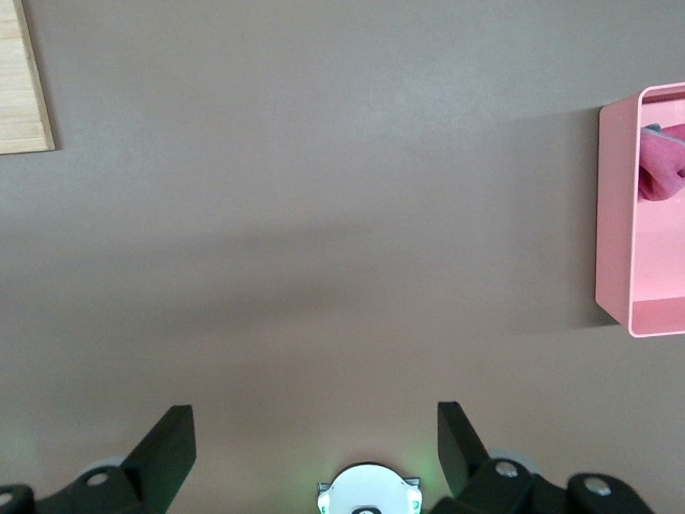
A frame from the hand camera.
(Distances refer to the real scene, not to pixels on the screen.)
### how far between the spot at x=110, y=305 and the spot at x=326, y=205
No need to be exact.
About 399 mm.

### what depth is the spot at x=421, y=177 at
No need to be exact.
It's about 613 mm away.

### Measure how far the spot at x=558, y=391 and the spot at x=52, y=348 are from each other. No need to be exact.
Around 862 mm, point to point.

